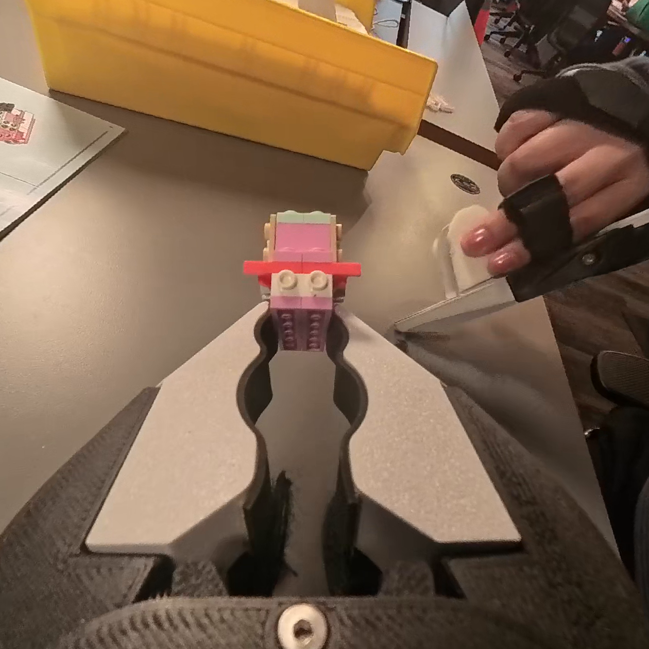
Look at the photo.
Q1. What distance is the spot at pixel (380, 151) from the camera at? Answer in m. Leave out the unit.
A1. 0.381

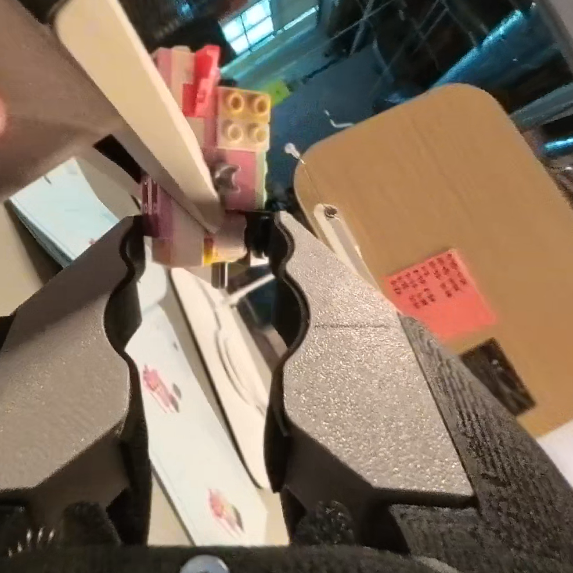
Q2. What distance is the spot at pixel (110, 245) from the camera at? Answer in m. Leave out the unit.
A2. 0.110

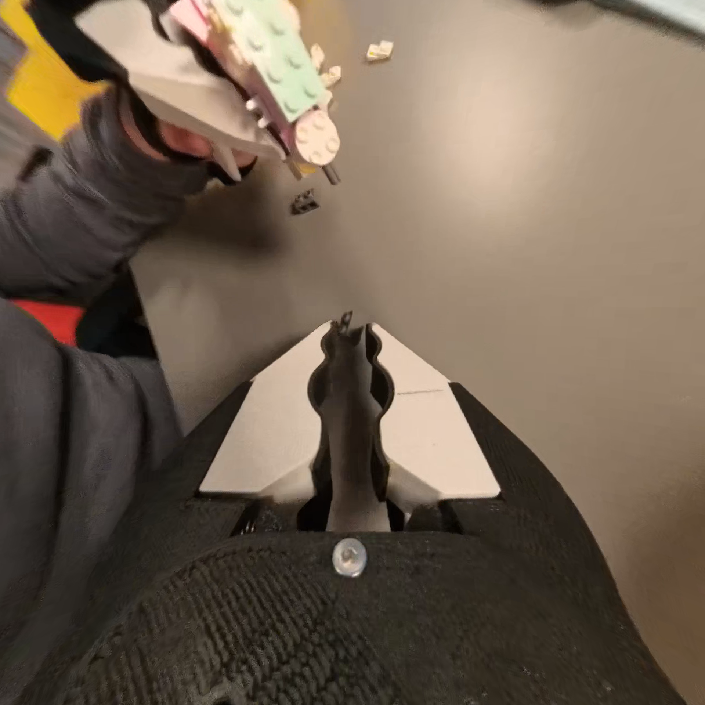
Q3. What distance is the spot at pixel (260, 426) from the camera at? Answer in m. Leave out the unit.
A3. 0.080

